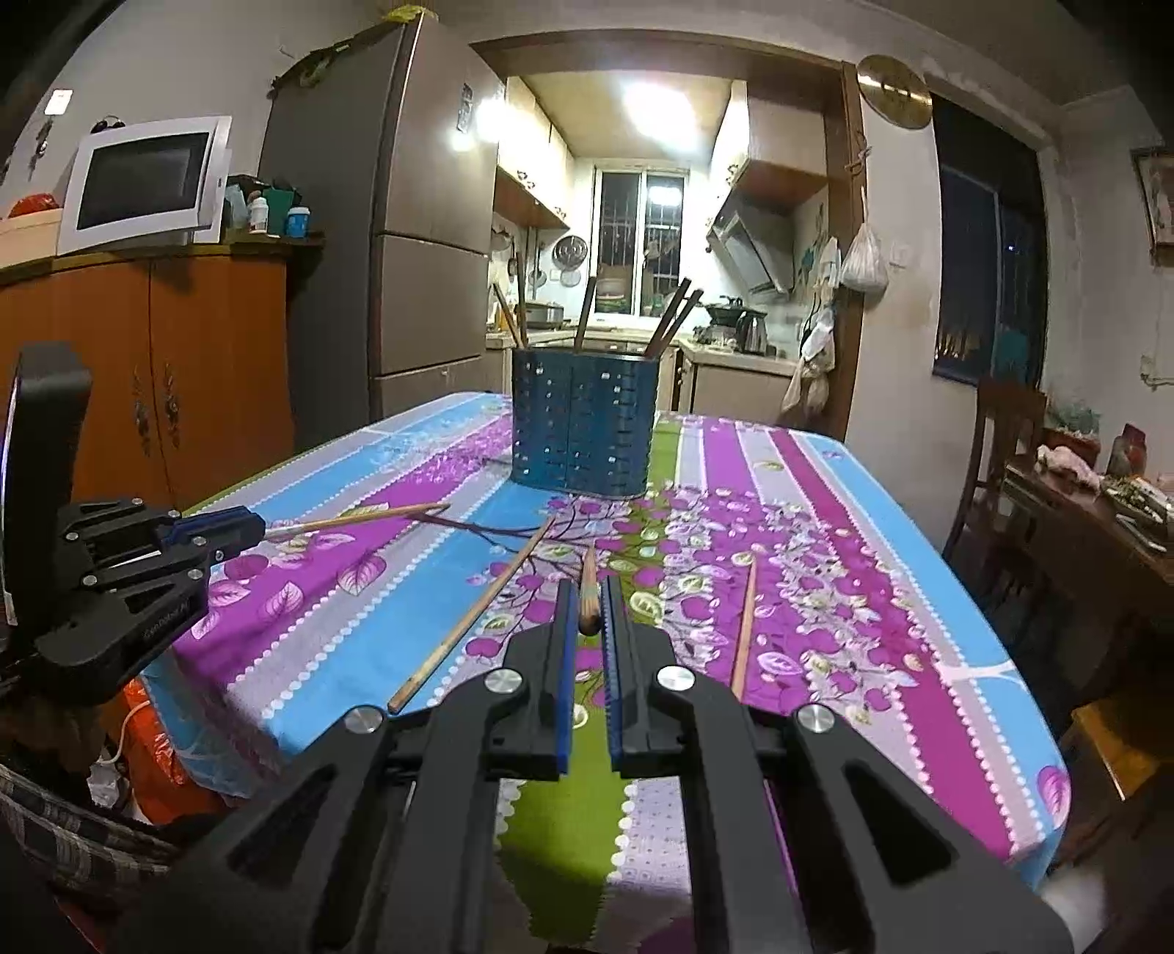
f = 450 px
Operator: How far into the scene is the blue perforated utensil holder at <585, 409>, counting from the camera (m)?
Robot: 0.430m.
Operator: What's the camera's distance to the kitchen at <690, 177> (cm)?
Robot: 306.4cm.
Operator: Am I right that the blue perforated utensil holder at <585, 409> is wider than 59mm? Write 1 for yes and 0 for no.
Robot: 1
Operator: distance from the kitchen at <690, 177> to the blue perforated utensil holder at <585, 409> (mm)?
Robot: 3736mm.
